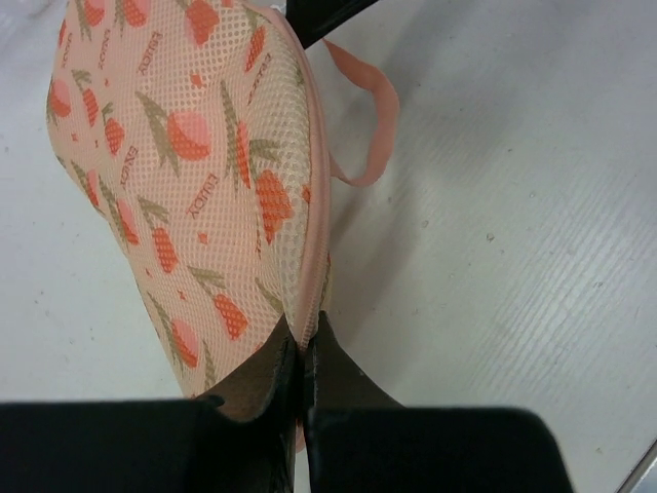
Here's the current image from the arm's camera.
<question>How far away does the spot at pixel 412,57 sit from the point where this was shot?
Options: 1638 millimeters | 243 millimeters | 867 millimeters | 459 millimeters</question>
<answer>243 millimeters</answer>
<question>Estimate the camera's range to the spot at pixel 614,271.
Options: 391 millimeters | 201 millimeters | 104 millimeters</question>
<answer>201 millimeters</answer>
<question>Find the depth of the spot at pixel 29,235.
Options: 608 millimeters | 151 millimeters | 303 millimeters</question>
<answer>303 millimeters</answer>
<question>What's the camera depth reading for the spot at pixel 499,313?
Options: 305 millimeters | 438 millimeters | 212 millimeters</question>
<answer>212 millimeters</answer>
